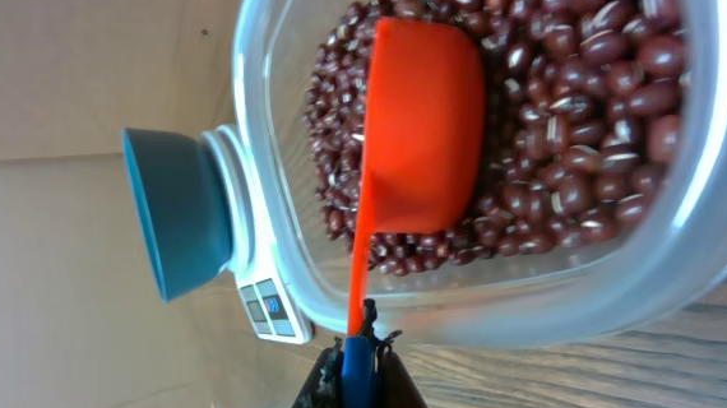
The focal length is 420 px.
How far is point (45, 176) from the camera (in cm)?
94.2
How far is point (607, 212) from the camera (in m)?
0.081
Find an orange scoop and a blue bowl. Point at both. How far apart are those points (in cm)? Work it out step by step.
Orange scoop: at (425, 80), depth ≈ 10.0 cm
Blue bowl: at (179, 194), depth ≈ 33.3 cm
Gap across the image ≈ 16.9 cm
Depth gap = 33.3 − 10.0 = 23.3 cm
Distance = √(gap across the image² + depth gap²) = √(16.9² + 23.3²) = 28.8 cm
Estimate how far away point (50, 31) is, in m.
0.530
